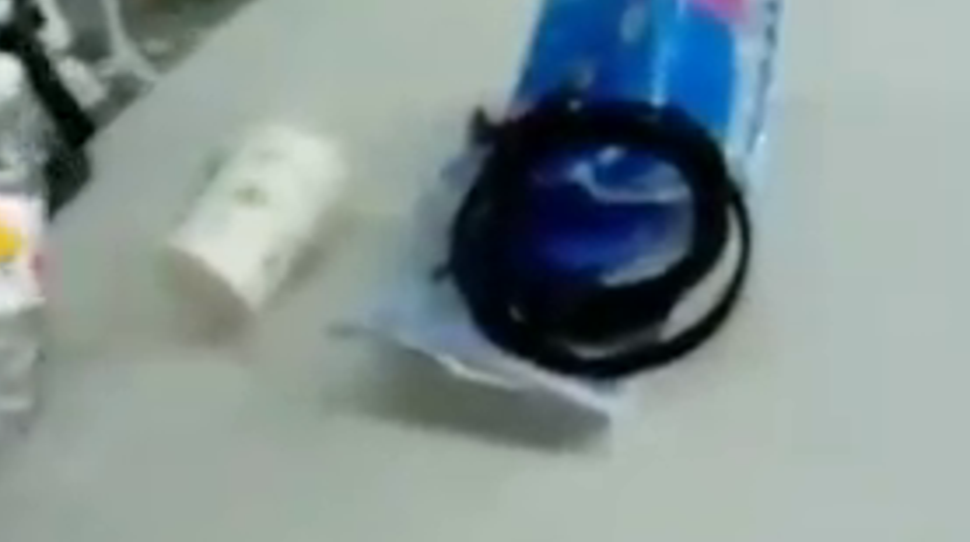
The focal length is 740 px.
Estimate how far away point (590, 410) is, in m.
0.225
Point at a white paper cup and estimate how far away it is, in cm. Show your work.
Location: (257, 218)
Opposite edges: (210, 179), (307, 248)
Size in pixels = √((307 − 210)² + (248 − 179)²) = 119 px
Actual size ≈ 5.2 cm
Depth = focal length × actual size ÷ size in pixels = 740 × 5.2 ÷ 119 = 32.3 cm
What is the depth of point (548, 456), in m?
0.222
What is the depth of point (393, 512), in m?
0.227
